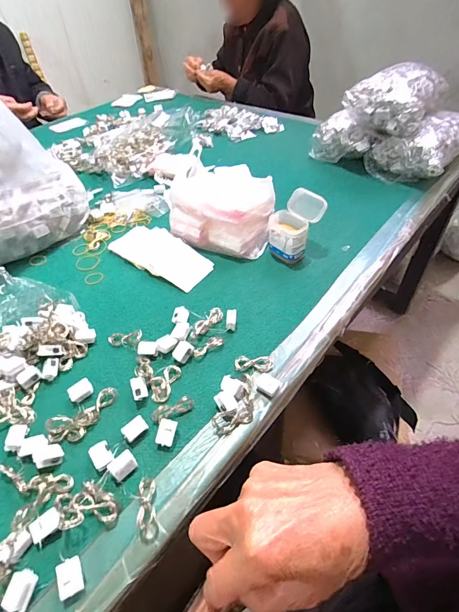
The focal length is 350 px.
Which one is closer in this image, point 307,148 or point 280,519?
point 280,519

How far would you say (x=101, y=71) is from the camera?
2.177 m

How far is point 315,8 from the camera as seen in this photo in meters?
1.497

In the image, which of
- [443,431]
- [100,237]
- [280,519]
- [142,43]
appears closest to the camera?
[280,519]

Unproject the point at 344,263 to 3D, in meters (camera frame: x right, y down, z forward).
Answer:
(0.200, -0.074, 0.599)

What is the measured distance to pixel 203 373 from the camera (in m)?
0.464

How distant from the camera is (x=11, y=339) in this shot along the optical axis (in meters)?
0.486

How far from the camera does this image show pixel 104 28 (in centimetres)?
209.1

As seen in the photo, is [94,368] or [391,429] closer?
[94,368]

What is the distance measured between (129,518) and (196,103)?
1287mm

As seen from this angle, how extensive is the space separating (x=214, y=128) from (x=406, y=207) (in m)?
0.619

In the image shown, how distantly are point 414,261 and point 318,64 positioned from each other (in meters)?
1.148

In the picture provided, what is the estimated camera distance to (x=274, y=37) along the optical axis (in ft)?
3.877

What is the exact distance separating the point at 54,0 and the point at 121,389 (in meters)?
2.408

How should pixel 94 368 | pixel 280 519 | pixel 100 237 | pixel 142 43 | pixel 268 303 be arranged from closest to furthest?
1. pixel 280 519
2. pixel 94 368
3. pixel 268 303
4. pixel 100 237
5. pixel 142 43

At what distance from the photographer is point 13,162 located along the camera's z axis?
62.4cm

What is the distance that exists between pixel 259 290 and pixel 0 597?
0.464 meters

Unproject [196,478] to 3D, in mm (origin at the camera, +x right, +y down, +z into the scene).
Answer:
(-36, 186, 372)

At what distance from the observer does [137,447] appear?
398 mm

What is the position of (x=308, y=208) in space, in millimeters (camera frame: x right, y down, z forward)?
(136, -168, 591)

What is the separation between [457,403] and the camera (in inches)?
39.46

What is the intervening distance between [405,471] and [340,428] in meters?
0.572

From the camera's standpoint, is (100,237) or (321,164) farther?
(321,164)
